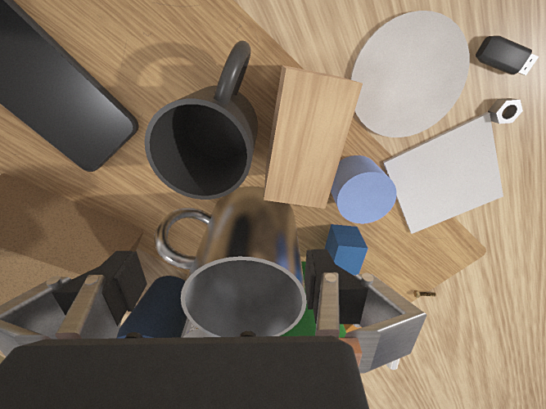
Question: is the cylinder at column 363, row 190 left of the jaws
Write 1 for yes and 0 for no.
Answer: 0

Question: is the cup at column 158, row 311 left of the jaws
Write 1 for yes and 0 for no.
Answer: 1

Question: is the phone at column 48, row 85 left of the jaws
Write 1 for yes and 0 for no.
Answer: 1

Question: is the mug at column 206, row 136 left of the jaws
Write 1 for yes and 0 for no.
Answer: 1

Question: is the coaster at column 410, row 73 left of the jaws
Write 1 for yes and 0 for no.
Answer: 0

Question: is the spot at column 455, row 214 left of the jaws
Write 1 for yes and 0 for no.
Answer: 0

